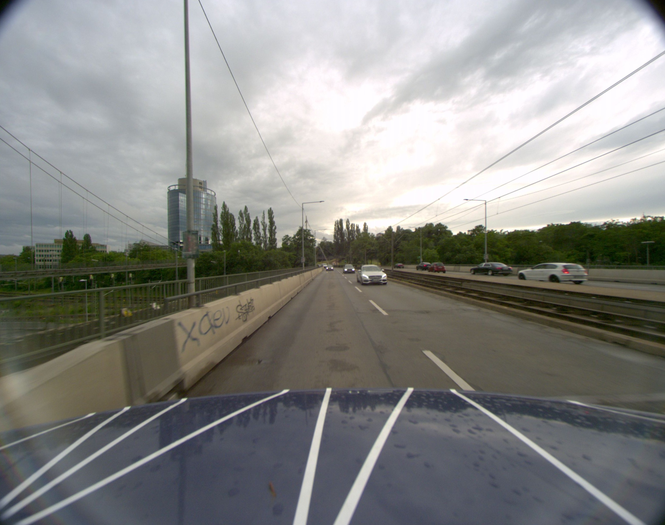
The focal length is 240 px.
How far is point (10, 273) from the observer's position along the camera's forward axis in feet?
112

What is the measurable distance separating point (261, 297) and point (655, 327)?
10336mm

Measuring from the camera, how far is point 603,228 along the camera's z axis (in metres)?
71.7

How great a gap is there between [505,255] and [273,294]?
79.2 m

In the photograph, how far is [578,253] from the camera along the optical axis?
266ft

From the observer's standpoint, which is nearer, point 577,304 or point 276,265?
point 577,304

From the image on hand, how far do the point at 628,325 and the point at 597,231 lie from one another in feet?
318

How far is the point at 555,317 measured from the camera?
27.0ft

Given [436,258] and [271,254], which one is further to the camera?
[271,254]

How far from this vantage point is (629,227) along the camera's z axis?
6994cm

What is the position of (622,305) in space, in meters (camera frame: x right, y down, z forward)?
(11.29, 1.70, 9.56)

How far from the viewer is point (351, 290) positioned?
16.0 m

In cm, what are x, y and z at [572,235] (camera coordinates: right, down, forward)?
(7518, -856, 7735)

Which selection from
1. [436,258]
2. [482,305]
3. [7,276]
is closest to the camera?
[482,305]

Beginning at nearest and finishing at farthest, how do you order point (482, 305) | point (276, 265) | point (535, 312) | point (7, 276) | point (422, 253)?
point (535, 312) < point (482, 305) < point (7, 276) < point (422, 253) < point (276, 265)

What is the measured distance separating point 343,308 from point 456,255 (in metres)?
70.3

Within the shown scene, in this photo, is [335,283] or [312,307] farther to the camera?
[335,283]

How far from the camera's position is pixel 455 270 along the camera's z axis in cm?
4108

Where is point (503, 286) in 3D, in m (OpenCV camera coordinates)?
(12.36, 1.79, 17.70)

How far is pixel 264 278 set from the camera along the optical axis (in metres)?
14.8

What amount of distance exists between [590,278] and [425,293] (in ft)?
34.3

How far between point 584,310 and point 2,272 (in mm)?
60405

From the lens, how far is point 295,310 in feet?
29.0
